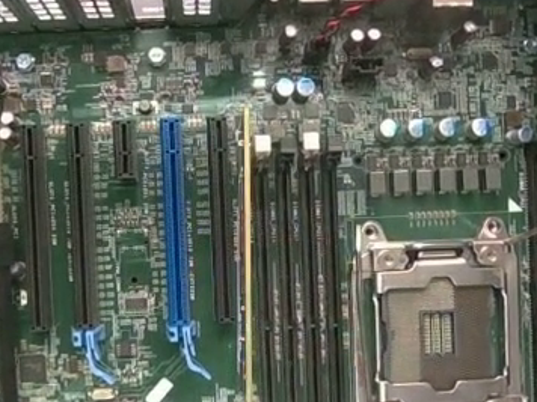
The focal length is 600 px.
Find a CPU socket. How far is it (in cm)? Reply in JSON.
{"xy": [433, 301], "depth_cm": 26.7}
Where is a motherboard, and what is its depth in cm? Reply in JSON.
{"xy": [266, 211], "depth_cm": 26.6}
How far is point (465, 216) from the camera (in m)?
0.270
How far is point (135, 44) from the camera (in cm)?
26.7
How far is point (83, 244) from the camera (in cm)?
26.0
